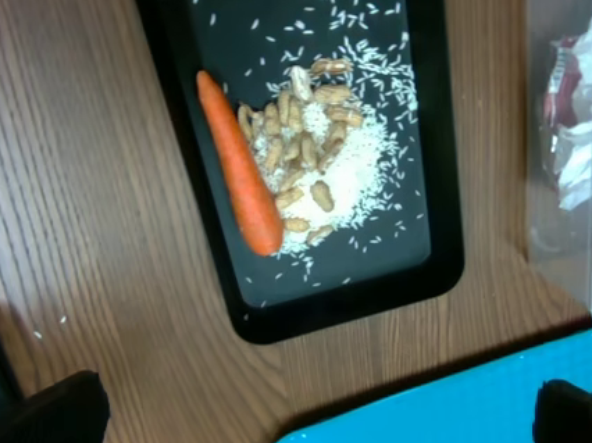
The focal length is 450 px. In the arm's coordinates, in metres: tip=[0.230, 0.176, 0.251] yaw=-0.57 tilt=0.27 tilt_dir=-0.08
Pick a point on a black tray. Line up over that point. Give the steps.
Black tray: pixel (359, 283)
Where the gripper would land: (240, 178)
Error right in the picture ≈ 0.096 m
Error up in the picture ≈ -0.099 m
Picture right, in the arm's axes = (cos(yaw), sin(yaw)) = (cos(-0.57), sin(-0.57)) = (0.842, -0.540)
Picture up, in the arm's axes = (-sin(yaw), cos(yaw)) = (0.540, 0.842)
Move = error right · picture right + error up · picture up = 0.096 · (0.842, -0.540) + (-0.099) · (0.540, 0.842) = (0.027, -0.135) m
Target = tip + move = (0.230, 0.176) + (0.027, -0.135) = (0.257, 0.041) m
Length of the move = √(0.027² + (-0.135)²) = 0.138 m
Lined up to begin with (within 0.02 m)? 0.138 ≥ 0.02, so no
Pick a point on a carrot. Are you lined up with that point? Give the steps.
Carrot: pixel (257, 215)
Where the gripper would land: (240, 178)
Error right in the picture ≈ 0.010 m
Error up in the picture ≈ -0.027 m
Picture right, in the arm's axes = (cos(yaw), sin(yaw)) = (cos(-0.57), sin(-0.57)) = (0.842, -0.540)
Picture up, in the arm's axes = (-sin(yaw), cos(yaw)) = (0.540, 0.842)
Move = error right · picture right + error up · picture up = 0.010 · (0.842, -0.540) + (-0.027) · (0.540, 0.842) = (-0.006, -0.028) m
Target = tip + move = (0.230, 0.176) + (-0.006, -0.028) = (0.224, 0.148) m
Length of the move = √((-0.006)² + (-0.028)²) = 0.029 m
Lined up (within 0.02 m)? 0.029 ≥ 0.02, so no
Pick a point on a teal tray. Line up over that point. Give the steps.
Teal tray: pixel (442, 435)
Where the gripper would land: (240, 178)
Error right in the picture ≈ 0.193 m
Error up in the picture ≈ -0.280 m
Picture right, in the arm's axes = (cos(yaw), sin(yaw)) = (cos(-0.57), sin(-0.57)) = (0.842, -0.540)
Picture up, in the arm's axes = (-sin(yaw), cos(yaw)) = (0.540, 0.842)
Move = error right · picture right + error up · picture up = 0.193 · (0.842, -0.540) + (-0.280) · (0.540, 0.842) = (0.011, -0.340) m
Target = tip + move = (0.230, 0.176) + (0.011, -0.340) = (0.241, -0.164) m
Length of the move = √(0.011² + (-0.340)²) = 0.340 m
Lined up to begin with (within 0.02 m)? 0.340 ≥ 0.02, so no
